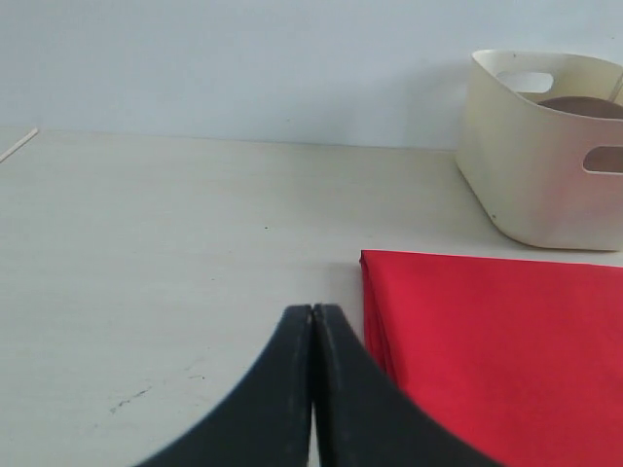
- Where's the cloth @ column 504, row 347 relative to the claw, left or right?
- Right
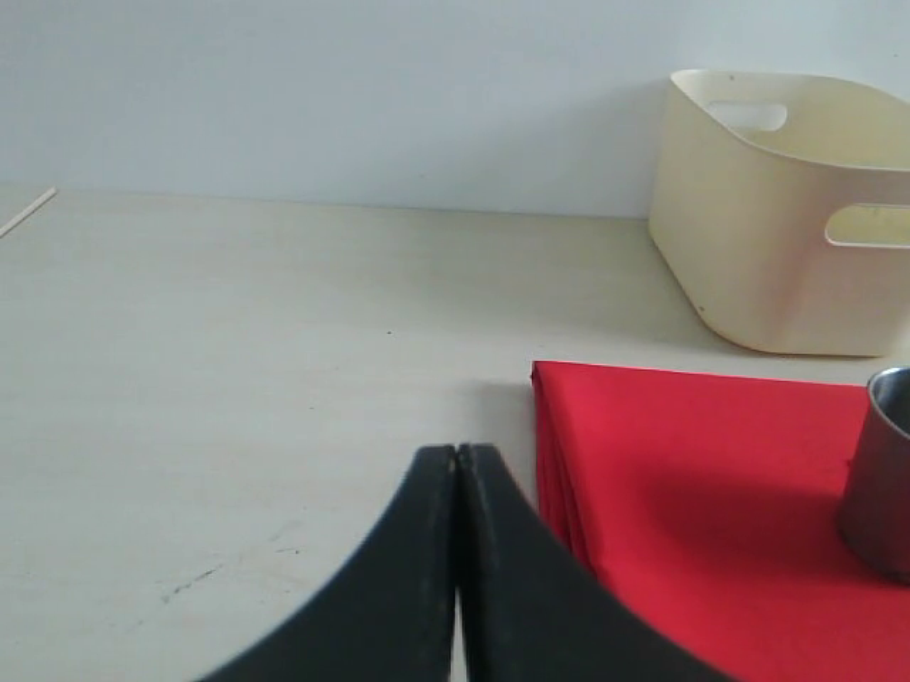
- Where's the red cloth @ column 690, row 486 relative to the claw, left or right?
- Right
